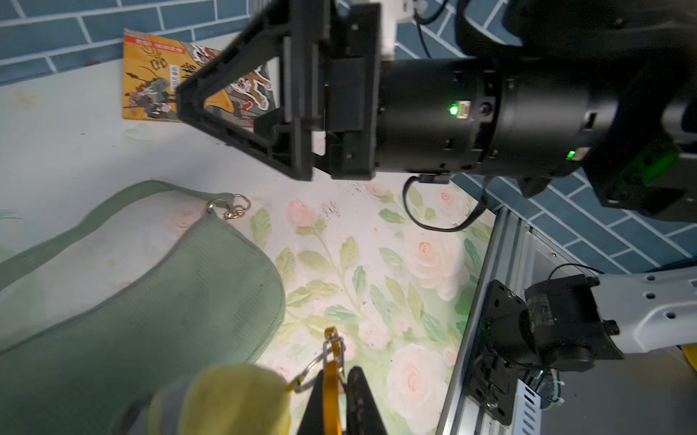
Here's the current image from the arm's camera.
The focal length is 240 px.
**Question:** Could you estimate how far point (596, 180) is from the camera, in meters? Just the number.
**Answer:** 0.12

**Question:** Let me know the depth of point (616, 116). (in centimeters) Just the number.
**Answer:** 10

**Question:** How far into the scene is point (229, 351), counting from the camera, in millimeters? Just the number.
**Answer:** 263

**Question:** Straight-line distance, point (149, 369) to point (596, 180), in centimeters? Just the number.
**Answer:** 36

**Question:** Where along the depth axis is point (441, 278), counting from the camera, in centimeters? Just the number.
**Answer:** 40

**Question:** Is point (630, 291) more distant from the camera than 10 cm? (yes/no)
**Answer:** yes

